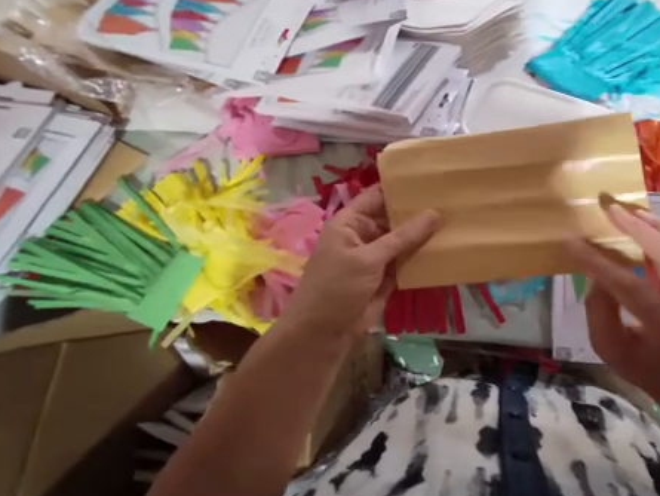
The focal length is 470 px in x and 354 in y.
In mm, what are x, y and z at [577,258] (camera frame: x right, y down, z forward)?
(153, 12, 273)

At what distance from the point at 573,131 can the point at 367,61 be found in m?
0.316

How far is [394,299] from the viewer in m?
0.612

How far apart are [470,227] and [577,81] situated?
0.436m

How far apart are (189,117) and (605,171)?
24.67 inches

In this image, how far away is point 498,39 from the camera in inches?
22.36

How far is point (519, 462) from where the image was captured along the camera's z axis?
34.1 centimetres

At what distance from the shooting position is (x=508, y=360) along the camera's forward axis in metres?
0.579

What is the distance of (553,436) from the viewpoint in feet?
1.281

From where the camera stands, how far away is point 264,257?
629mm

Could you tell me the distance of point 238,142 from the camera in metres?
0.681

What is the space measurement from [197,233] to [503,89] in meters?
0.462

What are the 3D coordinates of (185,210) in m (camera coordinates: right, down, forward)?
(-0.187, -0.071, 0.684)

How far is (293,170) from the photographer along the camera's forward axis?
0.684 meters

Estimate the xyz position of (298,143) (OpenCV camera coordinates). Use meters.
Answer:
(-0.046, -0.192, 0.655)

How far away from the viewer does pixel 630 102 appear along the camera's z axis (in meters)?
0.530

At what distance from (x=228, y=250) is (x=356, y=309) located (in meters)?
0.346

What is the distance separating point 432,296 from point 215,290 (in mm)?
268
